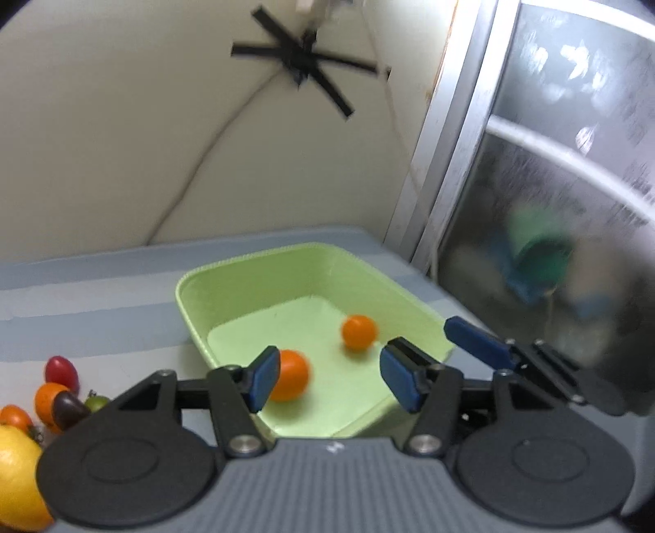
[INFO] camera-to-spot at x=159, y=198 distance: 0.314 metres
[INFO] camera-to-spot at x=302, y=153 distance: 0.380 metres
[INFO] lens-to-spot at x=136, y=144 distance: 0.261 metres
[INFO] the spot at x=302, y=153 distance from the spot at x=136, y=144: 0.213 metres
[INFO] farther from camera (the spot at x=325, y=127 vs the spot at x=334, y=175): the spot at x=334, y=175
